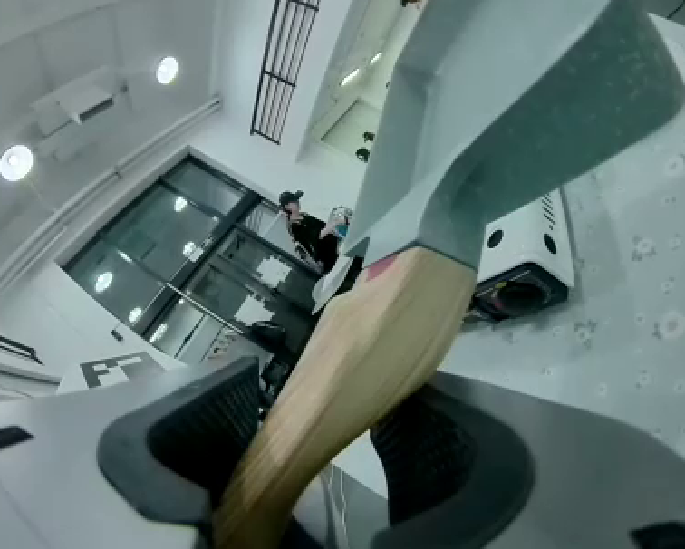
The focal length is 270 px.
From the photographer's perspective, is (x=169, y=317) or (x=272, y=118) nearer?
(x=169, y=317)

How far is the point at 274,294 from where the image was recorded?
191.63 inches

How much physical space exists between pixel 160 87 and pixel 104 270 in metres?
4.01

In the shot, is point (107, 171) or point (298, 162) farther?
point (298, 162)

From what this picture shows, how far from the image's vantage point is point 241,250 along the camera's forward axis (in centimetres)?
497.7

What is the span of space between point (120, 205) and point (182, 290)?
221.6 cm

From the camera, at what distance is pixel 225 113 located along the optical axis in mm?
5719

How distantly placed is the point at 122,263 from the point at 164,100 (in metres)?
3.75

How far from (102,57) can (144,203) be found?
9.610 feet

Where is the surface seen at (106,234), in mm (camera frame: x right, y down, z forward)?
(-4468, -596, 4110)

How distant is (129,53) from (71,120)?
1.66 m

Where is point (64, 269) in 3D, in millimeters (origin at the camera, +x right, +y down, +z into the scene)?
(-4946, 124, 3569)

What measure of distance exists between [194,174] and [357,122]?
16.388 feet

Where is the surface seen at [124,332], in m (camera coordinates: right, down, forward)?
(-3.203, 0.987, 3.416)

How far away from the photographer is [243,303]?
460.0 centimetres

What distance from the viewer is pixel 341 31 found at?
3393 millimetres

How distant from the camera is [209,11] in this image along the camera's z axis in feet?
11.97

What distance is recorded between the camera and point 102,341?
3.22m

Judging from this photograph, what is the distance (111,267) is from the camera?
156.39 inches

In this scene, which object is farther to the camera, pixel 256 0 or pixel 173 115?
pixel 173 115

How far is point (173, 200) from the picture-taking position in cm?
488.7
